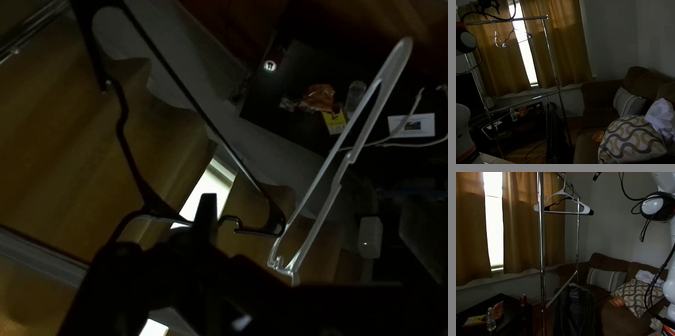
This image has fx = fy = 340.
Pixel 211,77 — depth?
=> roughly 185 cm
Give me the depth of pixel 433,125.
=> roughly 139 cm
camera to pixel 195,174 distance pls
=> roughly 145 cm
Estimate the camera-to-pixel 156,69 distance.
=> roughly 161 cm
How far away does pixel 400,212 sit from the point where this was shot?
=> roughly 189 cm
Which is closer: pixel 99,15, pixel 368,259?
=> pixel 99,15
